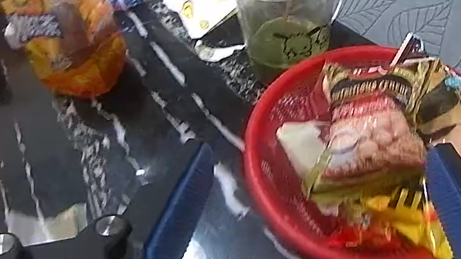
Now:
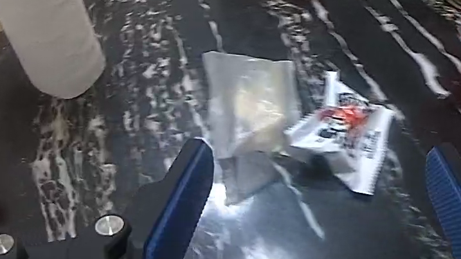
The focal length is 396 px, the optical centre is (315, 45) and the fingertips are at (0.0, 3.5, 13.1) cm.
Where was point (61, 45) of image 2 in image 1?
out of view
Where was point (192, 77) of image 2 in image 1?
[12, 231]
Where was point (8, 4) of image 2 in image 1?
out of view
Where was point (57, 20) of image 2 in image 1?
out of view
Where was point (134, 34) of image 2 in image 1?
out of view
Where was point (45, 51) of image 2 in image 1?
out of view
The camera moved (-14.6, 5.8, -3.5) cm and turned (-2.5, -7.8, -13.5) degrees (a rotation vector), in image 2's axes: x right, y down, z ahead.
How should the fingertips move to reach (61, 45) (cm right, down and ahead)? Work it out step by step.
In image 1: out of view, so can't triangulate
Estimated depth ≈ 24.7 cm
Right of the camera ≈ -18.7 cm
Down from the camera ≈ 0.0 cm
Offset = (right, down, depth) - fingertips = (-18.7, 0.0, 24.7) - (0.0, 3.5, 13.1) = (-18.7, -3.5, 11.6) cm
Between the fingers? no
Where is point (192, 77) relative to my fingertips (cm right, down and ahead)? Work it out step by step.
In image 1: (12, 231)
Lens distortion: too large to triangulate
Estimated depth ≈ 30.2 cm
Right of the camera ≈ -9.8 cm
Down from the camera ≈ 2.5 cm
Offset = (right, down, depth) - fingertips = (-9.8, 2.5, 30.2) - (0.0, 3.5, 13.1) = (-9.8, -1.0, 17.1) cm
Between the fingers? no
